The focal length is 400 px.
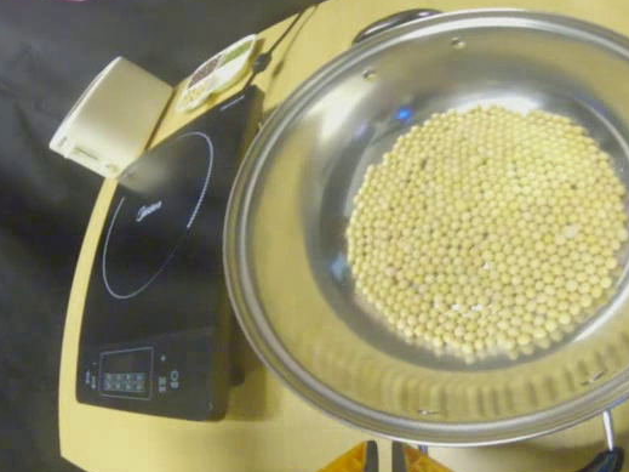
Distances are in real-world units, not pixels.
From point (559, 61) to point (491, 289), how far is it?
178mm

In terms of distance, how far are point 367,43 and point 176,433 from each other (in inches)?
16.41

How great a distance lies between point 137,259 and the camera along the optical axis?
0.367m

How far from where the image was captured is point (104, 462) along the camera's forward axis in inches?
15.22

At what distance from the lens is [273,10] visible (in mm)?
573

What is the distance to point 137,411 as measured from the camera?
283 millimetres

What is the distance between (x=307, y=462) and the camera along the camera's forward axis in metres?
0.227

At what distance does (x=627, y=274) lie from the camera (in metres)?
0.155

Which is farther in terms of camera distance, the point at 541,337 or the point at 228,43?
the point at 228,43

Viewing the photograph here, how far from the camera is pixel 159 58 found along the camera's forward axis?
0.657m

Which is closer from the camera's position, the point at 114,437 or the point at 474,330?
the point at 474,330

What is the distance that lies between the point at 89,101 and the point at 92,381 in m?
0.491

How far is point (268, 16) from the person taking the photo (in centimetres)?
58.5

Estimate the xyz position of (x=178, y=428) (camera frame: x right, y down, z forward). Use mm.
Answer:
(-141, 202, 318)

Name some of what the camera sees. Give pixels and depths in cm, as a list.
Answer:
- black induction cooktop [158, 259]: 34.3 cm
- steel pot [333, 333]: 22.2 cm

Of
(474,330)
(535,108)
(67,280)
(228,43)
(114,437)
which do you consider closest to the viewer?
(474,330)

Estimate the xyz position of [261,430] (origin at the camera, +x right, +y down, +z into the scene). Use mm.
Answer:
(-46, 164, 261)

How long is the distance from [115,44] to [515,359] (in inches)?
32.69
